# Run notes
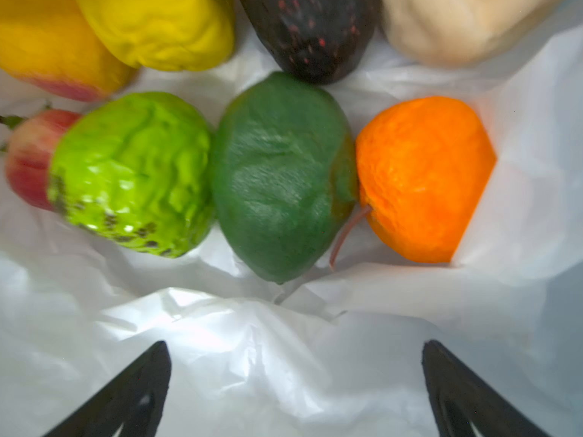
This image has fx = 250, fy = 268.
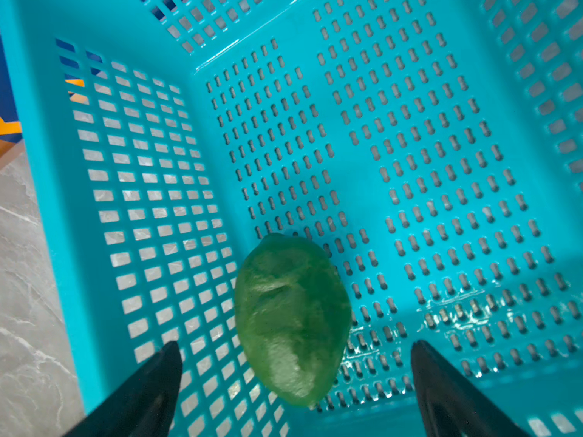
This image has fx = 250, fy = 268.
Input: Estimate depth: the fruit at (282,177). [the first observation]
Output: approx. 93 millimetres
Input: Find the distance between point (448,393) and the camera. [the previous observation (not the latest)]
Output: approx. 80 millimetres
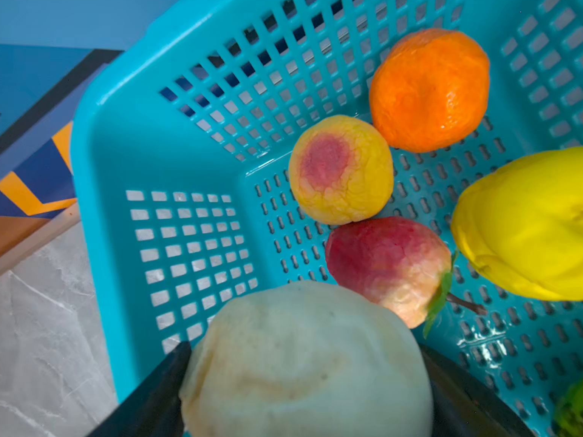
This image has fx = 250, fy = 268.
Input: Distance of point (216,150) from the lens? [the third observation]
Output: approx. 179 millimetres
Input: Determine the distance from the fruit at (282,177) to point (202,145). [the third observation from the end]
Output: approx. 43 millimetres
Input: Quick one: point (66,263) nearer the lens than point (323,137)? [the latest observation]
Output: no
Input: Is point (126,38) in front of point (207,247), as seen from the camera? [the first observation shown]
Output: yes
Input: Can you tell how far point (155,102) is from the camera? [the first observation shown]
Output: approx. 108 millimetres
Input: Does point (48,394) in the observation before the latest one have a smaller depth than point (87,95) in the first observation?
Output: no
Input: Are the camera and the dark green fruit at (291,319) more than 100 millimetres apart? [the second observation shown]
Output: yes
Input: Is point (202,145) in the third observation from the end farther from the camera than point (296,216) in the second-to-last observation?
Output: no
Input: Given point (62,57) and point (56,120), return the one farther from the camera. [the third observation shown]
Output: point (56,120)
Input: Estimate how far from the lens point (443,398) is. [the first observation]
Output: approx. 83 millimetres
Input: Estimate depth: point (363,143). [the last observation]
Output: approx. 124 millimetres
